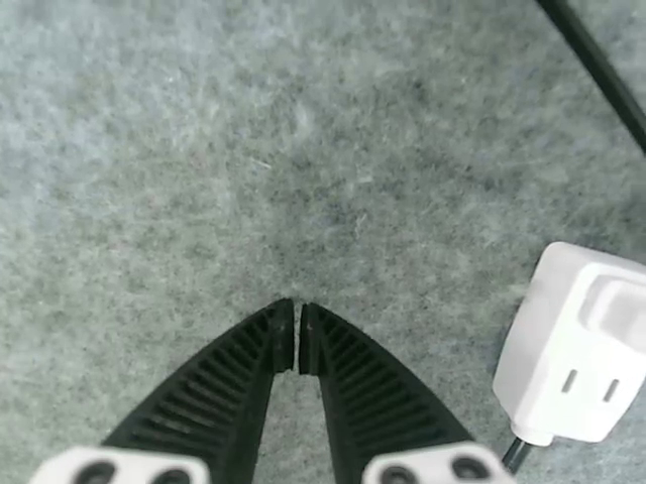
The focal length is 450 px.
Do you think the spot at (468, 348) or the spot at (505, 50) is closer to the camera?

The spot at (505, 50)

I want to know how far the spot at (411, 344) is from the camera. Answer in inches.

5.3 inches

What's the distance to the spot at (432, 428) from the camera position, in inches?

3.3 inches

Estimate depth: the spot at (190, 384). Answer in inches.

3.7 inches

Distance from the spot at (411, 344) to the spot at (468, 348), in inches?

0.7 inches

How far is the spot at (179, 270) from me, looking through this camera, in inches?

4.9 inches

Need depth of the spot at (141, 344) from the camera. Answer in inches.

5.1 inches

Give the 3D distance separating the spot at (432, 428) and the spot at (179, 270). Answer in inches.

3.0 inches

